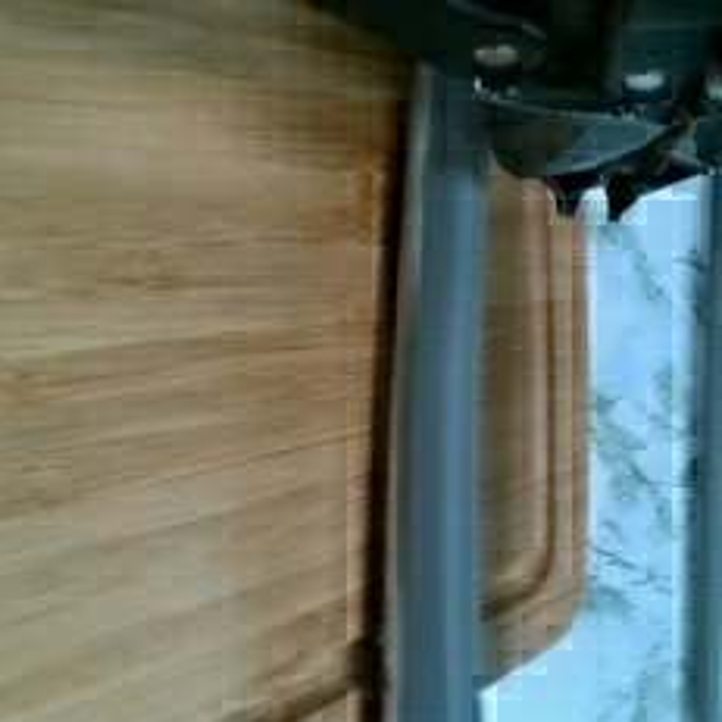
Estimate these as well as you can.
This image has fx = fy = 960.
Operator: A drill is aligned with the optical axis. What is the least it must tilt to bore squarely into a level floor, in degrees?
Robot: 43
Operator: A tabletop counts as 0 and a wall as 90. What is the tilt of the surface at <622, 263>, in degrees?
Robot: 0
